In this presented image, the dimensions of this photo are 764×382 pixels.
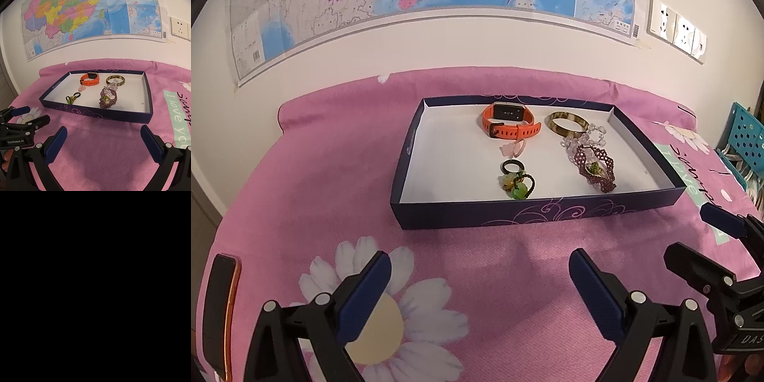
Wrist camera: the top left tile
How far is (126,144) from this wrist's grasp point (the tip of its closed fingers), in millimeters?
53

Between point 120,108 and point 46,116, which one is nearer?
point 46,116

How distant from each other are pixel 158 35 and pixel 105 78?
0.290m

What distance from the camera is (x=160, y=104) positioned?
6.98 inches

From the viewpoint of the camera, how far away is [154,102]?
0.616ft

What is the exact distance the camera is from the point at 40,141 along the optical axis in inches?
6.17

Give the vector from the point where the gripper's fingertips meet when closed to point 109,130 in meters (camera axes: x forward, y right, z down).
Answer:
(0.031, 0.014, 0.020)

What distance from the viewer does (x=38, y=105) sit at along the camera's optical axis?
271mm

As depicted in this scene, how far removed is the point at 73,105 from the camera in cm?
18.8

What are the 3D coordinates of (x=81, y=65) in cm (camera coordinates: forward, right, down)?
(43.2, -6.9, -14.8)

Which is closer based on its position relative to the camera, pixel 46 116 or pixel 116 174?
pixel 116 174

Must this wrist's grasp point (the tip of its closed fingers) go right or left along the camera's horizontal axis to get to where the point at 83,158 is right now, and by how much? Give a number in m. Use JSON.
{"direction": "left", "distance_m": 0.035}

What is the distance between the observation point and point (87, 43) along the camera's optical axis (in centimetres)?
37.3

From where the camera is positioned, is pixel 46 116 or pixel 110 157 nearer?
pixel 110 157

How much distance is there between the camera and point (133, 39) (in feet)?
0.959

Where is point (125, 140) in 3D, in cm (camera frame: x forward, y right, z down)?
(13.4, 5.1, 7.7)

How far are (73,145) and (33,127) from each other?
8.0 centimetres

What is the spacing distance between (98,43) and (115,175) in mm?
441

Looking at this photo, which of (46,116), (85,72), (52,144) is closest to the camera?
(52,144)

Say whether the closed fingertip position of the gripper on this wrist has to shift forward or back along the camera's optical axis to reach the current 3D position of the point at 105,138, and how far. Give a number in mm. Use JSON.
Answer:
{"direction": "forward", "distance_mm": 20}

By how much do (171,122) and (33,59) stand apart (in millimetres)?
861

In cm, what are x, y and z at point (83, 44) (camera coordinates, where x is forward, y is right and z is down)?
(38.1, -6.4, -24.7)

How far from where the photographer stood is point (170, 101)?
17.5cm

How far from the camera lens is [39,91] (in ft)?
1.159

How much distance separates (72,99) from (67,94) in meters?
0.043

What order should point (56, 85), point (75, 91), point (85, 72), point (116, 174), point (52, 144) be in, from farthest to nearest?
1. point (85, 72)
2. point (56, 85)
3. point (75, 91)
4. point (116, 174)
5. point (52, 144)

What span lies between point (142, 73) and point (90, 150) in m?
0.271
